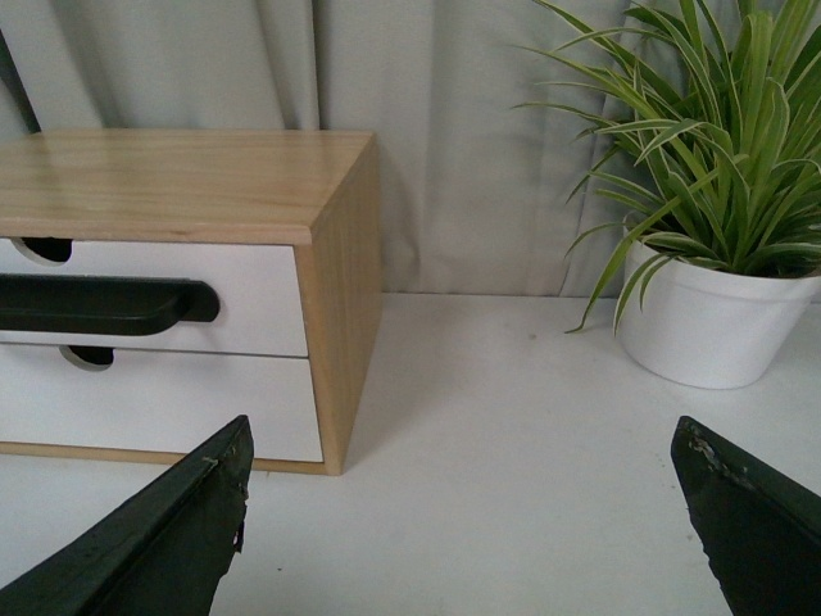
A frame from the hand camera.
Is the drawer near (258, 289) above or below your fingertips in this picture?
above
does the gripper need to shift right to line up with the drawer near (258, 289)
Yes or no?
no
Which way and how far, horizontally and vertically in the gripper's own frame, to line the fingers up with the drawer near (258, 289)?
left: 10.0 cm / down: 7.1 cm
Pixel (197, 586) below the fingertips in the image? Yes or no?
yes
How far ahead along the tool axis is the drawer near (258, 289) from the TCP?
19.7 cm
